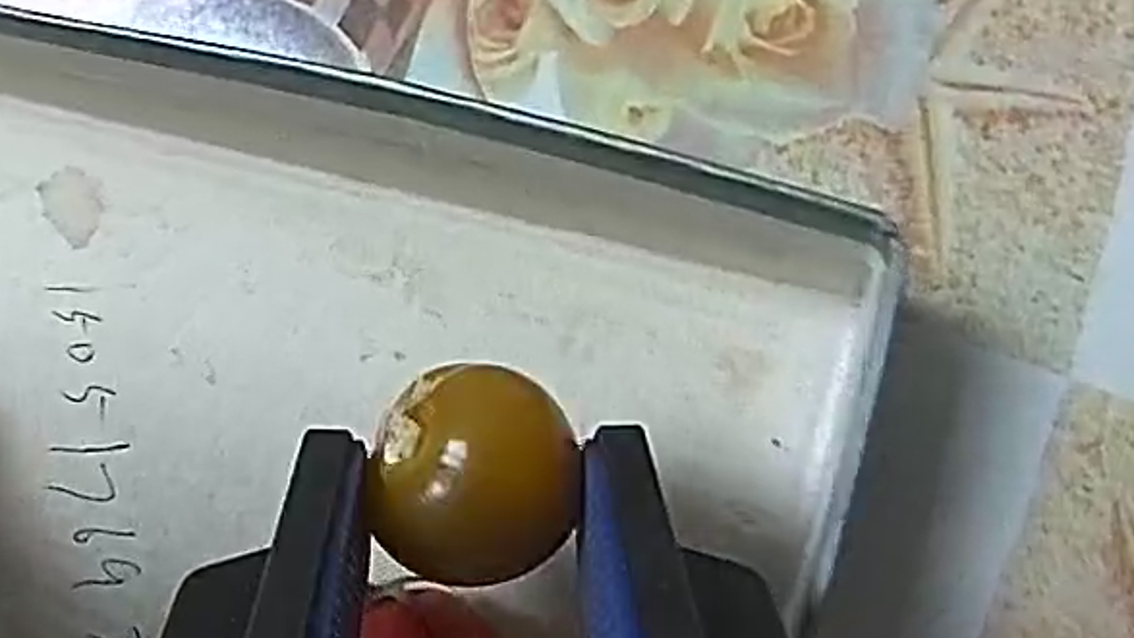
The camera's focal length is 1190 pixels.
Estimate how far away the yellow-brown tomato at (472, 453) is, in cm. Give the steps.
Physical size ≈ 2.3 cm
Edges: (472, 364), (472, 588)
Size in the image = 588 - 364 = 224 px
Distance = focal length · physical size / size in the image = 1190 · 2.3 / 224 = 12.2 cm
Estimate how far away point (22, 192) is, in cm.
18.0
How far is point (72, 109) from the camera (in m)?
0.180
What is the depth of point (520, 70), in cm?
17.1
